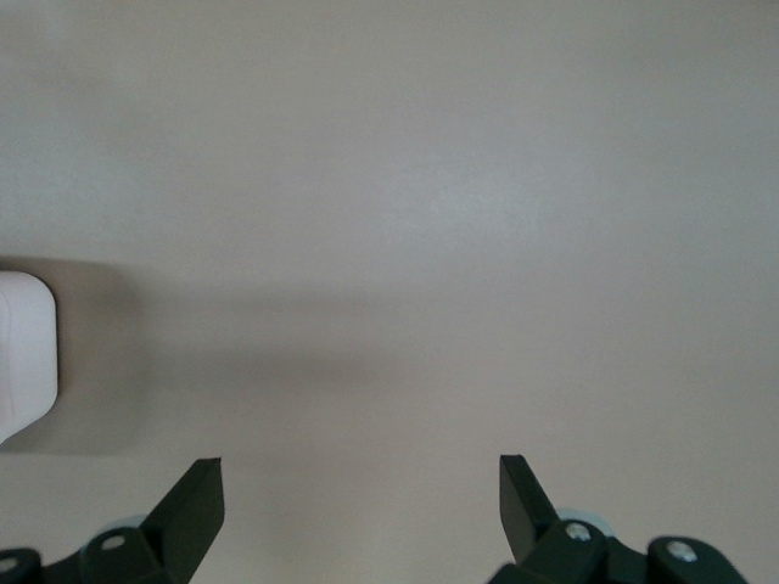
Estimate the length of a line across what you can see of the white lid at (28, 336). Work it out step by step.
Real size ≈ 17.8 cm
Opposite edges: (28, 275), (28, 425)
Apparent size = 425 - 275 = 150 px
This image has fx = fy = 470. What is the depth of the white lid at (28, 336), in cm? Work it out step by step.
Distance from the camera = focal length * real size / apparent size = 470 * 17.8 / 150 = 55.8 cm
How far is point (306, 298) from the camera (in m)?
0.605
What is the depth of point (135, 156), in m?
0.585
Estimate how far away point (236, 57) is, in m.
0.571
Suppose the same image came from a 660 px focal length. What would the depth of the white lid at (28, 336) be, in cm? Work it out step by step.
Distance from the camera = focal length * real size / apparent size = 660 * 17.8 / 150 = 78.3 cm
